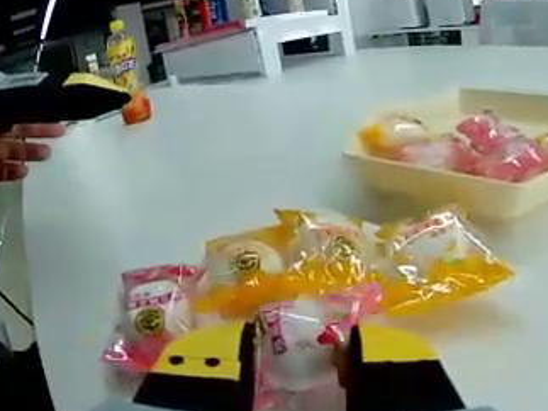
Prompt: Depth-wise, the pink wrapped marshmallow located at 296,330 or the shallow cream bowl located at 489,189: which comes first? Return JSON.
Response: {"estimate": "pink wrapped marshmallow"}

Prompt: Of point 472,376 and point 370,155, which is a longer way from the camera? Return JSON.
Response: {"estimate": "point 370,155"}

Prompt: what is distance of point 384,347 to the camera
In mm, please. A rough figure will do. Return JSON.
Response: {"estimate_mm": 92}

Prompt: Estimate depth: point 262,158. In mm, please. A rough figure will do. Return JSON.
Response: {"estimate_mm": 350}

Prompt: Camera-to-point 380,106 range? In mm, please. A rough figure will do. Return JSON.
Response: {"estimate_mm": 443}

